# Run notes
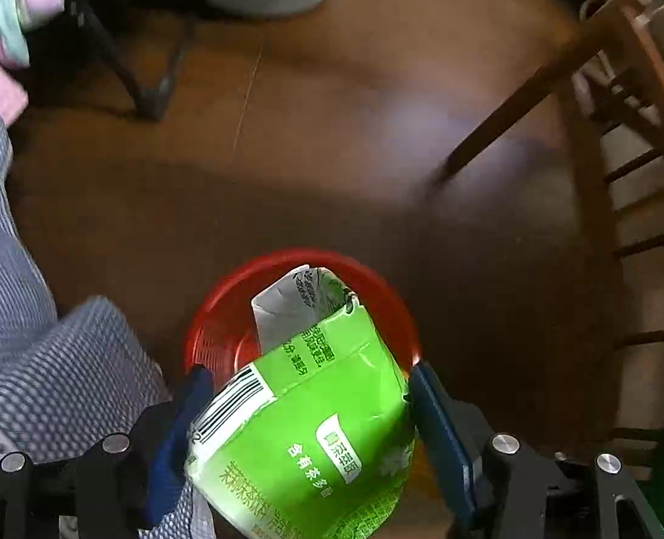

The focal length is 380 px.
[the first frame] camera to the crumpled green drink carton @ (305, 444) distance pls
Approximately 8.3cm.
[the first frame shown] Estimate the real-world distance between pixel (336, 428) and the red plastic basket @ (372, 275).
Approximately 25.3cm.
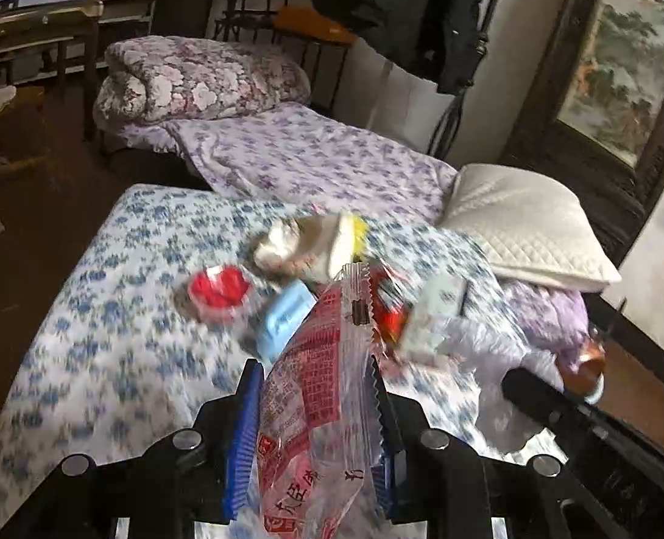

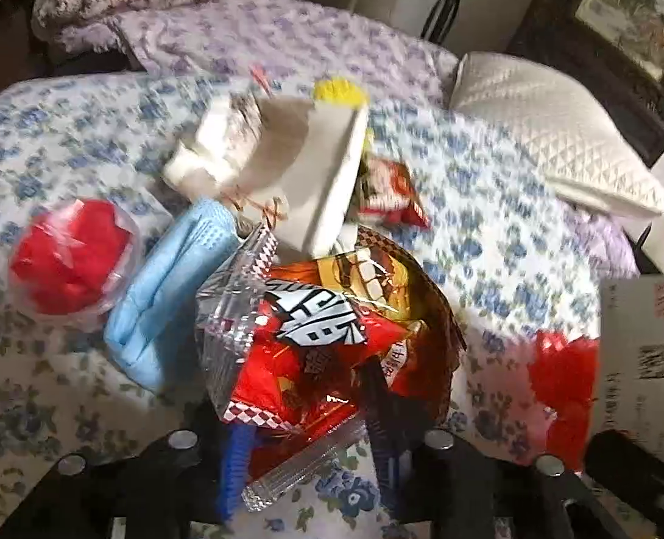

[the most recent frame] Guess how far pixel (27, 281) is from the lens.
Approximately 10.2cm.
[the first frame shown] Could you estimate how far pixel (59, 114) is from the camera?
Approximately 47.2cm.
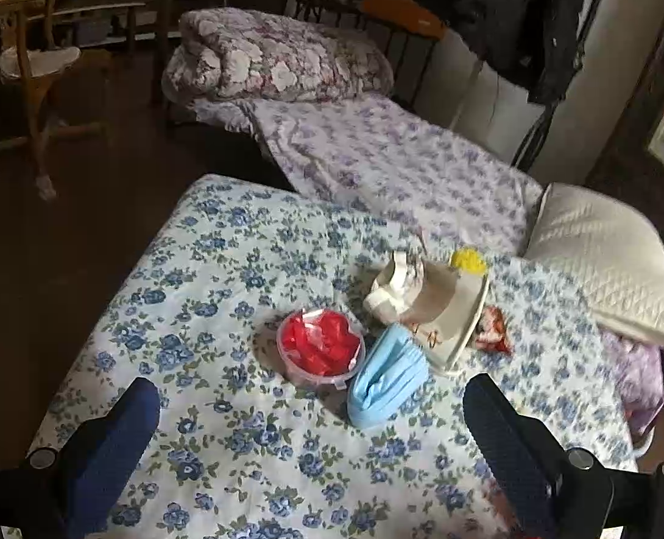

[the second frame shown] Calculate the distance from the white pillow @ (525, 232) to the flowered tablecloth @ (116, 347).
Approximately 69.4cm.
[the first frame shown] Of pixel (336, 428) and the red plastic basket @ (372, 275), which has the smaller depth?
Pixel (336, 428).
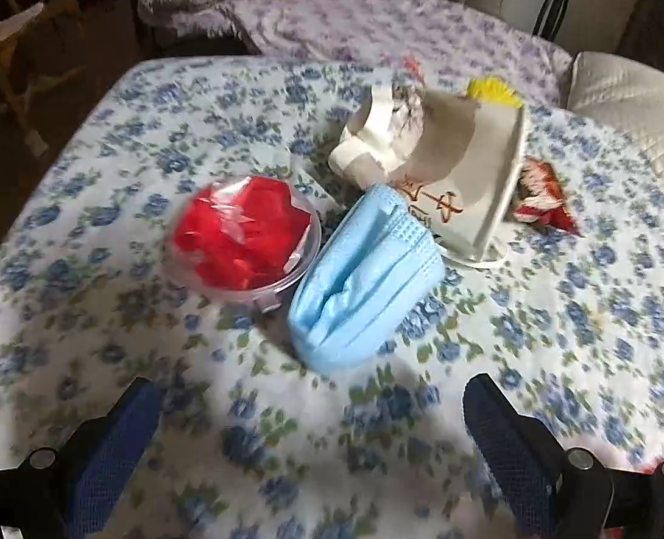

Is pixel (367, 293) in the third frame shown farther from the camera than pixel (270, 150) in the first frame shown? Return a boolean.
False
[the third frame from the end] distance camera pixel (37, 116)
Approximately 18.4cm.
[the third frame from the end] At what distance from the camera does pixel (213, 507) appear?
Approximately 6.3cm.
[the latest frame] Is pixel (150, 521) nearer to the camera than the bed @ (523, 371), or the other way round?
Pixel (150, 521).
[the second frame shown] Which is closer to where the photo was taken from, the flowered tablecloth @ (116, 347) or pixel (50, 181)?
The flowered tablecloth @ (116, 347).
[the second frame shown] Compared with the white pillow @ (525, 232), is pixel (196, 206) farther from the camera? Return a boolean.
False
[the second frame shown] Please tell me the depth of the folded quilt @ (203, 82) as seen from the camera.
Approximately 111.9cm.
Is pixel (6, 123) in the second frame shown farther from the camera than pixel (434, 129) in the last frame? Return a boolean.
True
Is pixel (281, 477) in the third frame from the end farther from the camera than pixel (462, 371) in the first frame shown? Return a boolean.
False
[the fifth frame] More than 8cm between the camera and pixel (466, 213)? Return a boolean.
True
